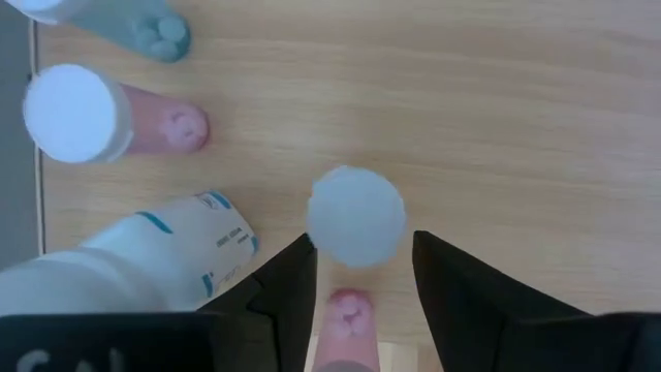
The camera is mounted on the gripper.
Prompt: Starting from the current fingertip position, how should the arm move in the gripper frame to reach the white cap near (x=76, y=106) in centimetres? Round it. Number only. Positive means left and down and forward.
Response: 8, -5, -1

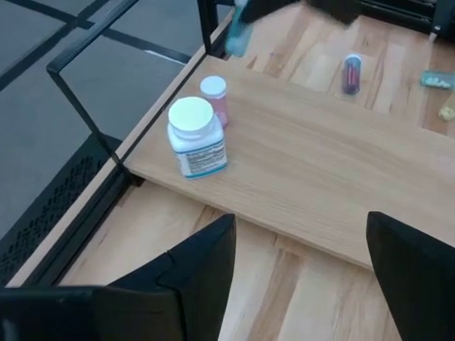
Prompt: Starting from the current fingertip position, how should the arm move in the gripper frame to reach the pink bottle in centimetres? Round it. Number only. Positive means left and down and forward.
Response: 7, -3, 23

